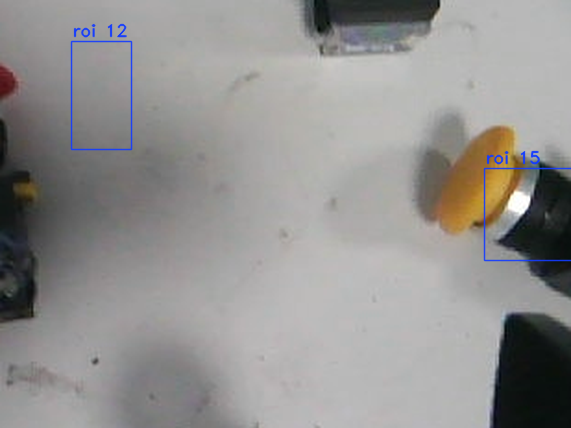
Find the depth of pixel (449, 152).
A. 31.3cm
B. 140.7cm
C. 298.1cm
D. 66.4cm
A
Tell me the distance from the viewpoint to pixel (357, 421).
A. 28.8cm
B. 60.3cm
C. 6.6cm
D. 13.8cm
A
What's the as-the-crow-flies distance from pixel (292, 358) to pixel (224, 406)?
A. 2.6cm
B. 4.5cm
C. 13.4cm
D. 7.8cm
A
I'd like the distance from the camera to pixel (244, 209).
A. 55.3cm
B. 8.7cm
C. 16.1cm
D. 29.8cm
D
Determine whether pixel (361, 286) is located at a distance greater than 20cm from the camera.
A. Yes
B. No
A
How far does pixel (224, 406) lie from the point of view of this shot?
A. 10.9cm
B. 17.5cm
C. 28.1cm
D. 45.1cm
C
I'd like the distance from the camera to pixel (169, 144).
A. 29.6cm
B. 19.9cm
A
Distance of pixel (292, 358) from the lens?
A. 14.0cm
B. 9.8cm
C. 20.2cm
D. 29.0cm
D
